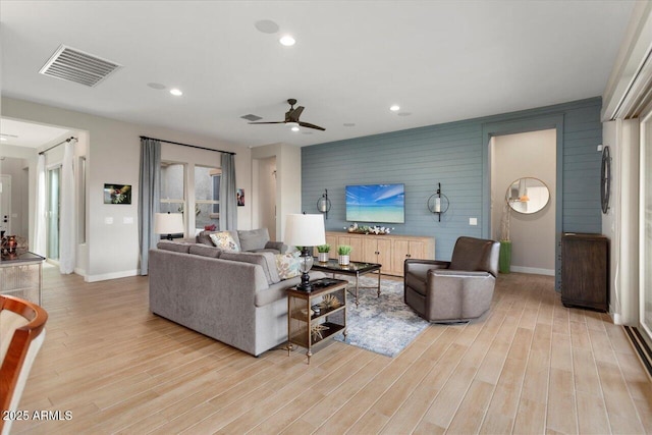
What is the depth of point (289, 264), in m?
3.170
